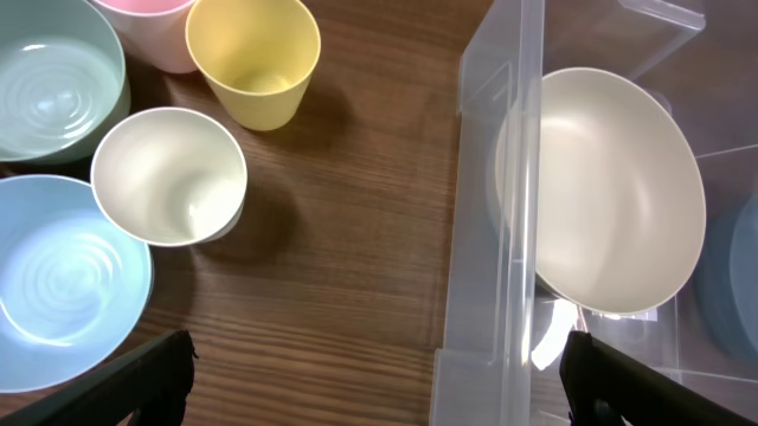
(1) Which direction, left or right, would the yellow cup @ (254,37) need to go to end up on the other side of the light blue cup @ (75,265) as seen by the camera?
Solution: left
(2) If the white-pink cup @ (148,21) slid straight toward the gripper, which way would it move across this image, right or left?
Solution: right
(3) Does moving the white-pink cup @ (148,21) to the image centre require increasing its x-coordinate?
Solution: yes
(4) In the camera view, is neither 'the gripper is left of the yellow cup @ (254,37)' nor 'the yellow cup @ (254,37) is right of the gripper' false?
Solution: no
